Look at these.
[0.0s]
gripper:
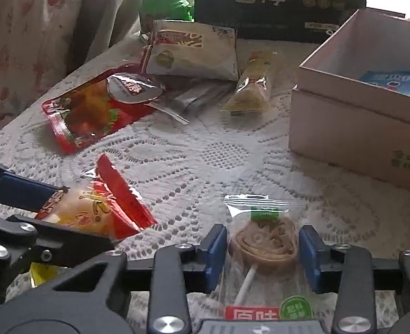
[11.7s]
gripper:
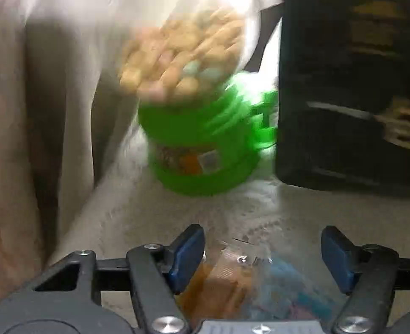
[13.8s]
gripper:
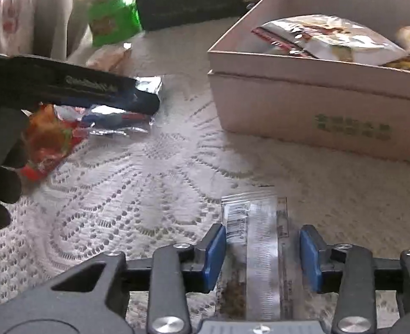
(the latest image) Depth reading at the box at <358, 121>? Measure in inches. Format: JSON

{"answer_in": 6.8}

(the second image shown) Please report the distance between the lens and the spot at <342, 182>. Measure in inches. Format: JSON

{"answer_in": 7.1}

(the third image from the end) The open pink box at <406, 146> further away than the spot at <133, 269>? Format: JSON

{"answer": true}

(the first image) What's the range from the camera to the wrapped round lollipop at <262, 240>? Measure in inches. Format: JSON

{"answer_in": 5.5}

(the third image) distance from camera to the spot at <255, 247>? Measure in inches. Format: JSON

{"answer_in": 5.7}

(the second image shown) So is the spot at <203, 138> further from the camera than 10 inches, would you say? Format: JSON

{"answer": false}

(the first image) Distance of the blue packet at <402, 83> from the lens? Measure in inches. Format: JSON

{"answer_in": 9.5}

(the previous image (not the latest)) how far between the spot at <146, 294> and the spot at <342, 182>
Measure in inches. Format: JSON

{"answer_in": 5.9}

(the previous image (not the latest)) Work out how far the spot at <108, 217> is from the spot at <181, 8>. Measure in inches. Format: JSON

{"answer_in": 5.6}

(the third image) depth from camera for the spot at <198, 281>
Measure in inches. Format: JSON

{"answer_in": 3.8}

